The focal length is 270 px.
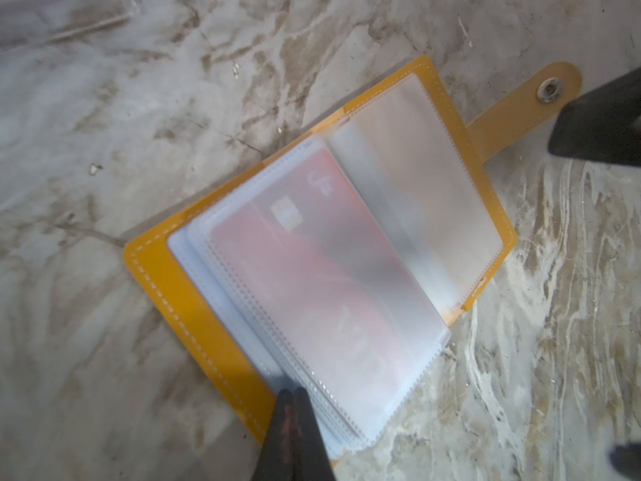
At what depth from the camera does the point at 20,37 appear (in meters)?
0.079

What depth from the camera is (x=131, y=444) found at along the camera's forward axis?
0.076 meters

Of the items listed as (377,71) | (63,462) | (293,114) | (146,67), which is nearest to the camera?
(63,462)

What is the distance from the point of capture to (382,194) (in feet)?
0.389

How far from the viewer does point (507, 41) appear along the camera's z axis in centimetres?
19.2

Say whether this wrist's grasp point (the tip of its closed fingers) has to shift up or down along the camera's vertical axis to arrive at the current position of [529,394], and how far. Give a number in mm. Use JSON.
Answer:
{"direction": "down", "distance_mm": 22}

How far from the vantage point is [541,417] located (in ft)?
0.509

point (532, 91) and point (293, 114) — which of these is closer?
point (293, 114)

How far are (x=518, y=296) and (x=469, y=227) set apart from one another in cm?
5.5

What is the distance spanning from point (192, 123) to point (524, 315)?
18.9 cm

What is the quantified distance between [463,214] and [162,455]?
153 mm

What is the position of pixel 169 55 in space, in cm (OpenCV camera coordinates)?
(-5.7, -6.5, 9.9)

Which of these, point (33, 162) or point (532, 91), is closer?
point (33, 162)

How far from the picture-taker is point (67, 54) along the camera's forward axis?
85 millimetres

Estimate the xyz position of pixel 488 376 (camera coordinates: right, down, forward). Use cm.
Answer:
(8.3, 6.4, 14.3)

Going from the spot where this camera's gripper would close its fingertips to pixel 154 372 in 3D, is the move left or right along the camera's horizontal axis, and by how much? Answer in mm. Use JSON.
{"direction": "left", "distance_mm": 43}

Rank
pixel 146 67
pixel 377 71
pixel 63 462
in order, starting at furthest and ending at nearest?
pixel 377 71, pixel 146 67, pixel 63 462

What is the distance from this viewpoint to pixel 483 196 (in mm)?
148

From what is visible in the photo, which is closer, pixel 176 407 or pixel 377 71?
pixel 176 407

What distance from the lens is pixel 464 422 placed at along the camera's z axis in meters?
0.133

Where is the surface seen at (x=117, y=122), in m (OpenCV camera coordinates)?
(-0.070, -0.038, 0.088)

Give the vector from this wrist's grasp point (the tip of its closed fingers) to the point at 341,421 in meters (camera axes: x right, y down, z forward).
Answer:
(0.018, 0.004, 0.003)

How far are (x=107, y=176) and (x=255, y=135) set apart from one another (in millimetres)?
55

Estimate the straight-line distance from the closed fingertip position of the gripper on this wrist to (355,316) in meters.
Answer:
0.038

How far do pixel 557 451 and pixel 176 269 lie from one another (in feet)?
0.700

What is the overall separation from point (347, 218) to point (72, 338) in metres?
0.098

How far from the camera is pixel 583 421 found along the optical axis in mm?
170
